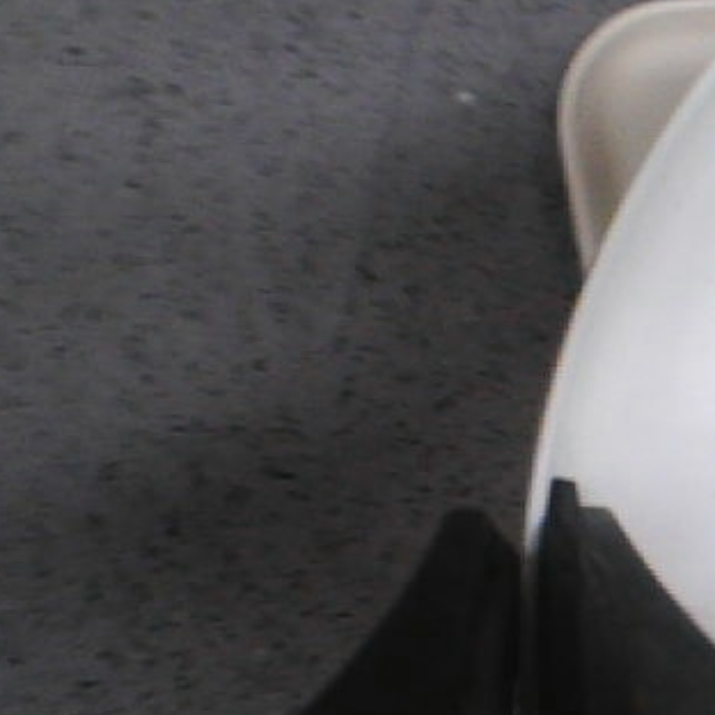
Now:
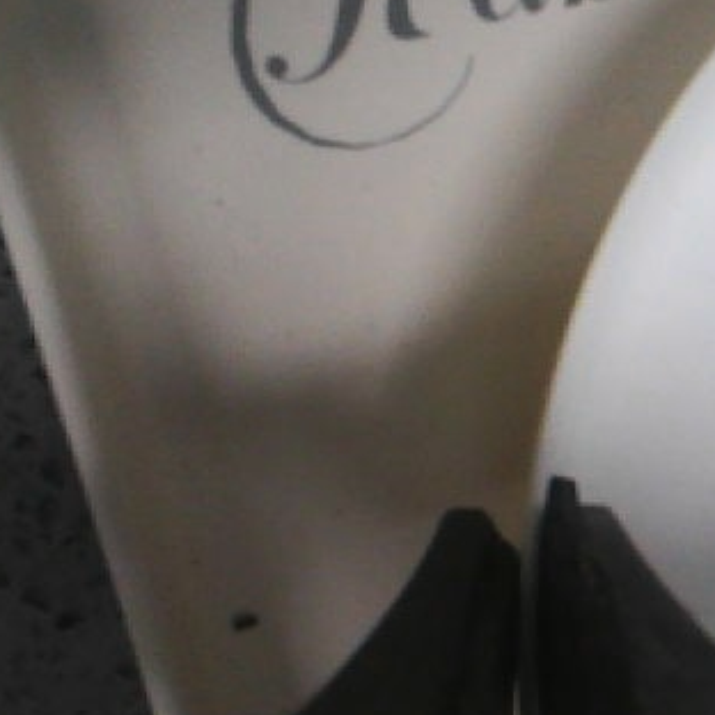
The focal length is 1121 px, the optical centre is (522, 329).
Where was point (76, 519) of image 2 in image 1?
hidden
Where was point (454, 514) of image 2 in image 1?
on the gripper
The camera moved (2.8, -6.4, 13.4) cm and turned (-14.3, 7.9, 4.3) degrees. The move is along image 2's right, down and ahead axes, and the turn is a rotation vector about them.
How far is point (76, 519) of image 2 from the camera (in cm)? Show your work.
In image 1: hidden, so can't triangulate
Estimated depth ≈ 12.7 cm
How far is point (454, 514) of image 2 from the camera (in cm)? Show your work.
In image 1: it moves with the camera, so can't triangulate
Estimated depth ≈ 11.8 cm
